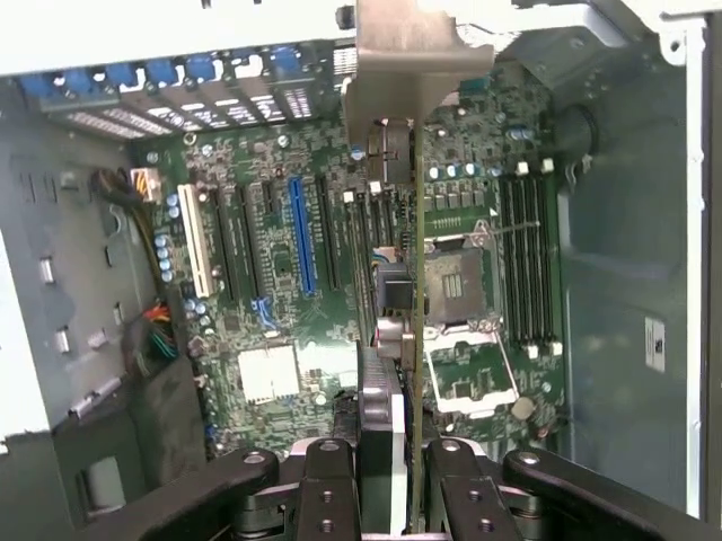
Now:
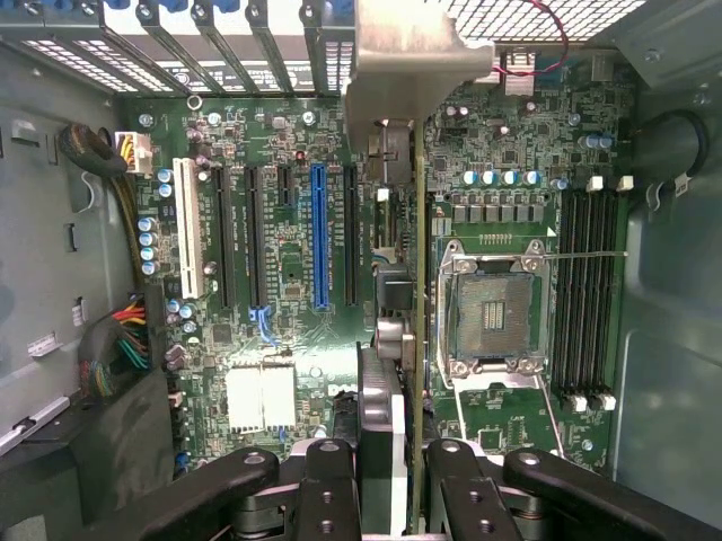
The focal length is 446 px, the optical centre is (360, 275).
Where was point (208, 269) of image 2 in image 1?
[215, 272]
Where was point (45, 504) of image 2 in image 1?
[115, 449]
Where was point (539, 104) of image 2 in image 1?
[470, 108]
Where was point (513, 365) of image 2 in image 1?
[475, 326]
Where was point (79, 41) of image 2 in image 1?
[103, 111]
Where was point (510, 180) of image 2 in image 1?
[452, 173]
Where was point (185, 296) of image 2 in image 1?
[199, 296]
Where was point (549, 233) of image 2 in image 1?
[492, 213]
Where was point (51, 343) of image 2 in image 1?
[102, 337]
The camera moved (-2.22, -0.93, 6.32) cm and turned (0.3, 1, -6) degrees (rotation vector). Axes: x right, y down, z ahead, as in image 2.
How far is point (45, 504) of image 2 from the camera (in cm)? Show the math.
In image 1: (115, 449)
Lens distortion: small
With the camera's turn undone = (115, 449) rotated by (-0.3, -1, 6) degrees = (87, 426)
Disparity in y = 426 - 504 = -78 px
Pixels from centre = 426 - 275 = 151 px
Depth = (focal length × move down - pixels from centre × move ahead) / disparity = (446 × (-0.93) - 151 × 6.32) / (-78) = (-414.78 - 954.32) / (-78) = -1369.1 / (-78) = 17.6 cm
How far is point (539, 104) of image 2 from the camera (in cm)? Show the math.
In image 1: (470, 108)
Lens distortion: small
With the camera's turn undone = (470, 108) rotated by (-0.3, -1, 6) degrees = (478, 123)
Disparity in x = 478 - 539 = -61 px
Pixels from centre = 478 - 360 = 118 px
Depth = (focal length × move right - pixels from centre × move ahead) / disparity = (446 × (-2.22) - 118 × 6.32) / (-61) = (-990.12 - 745.76) / (-61) = -1735.88 / (-61) = 28.5 cm
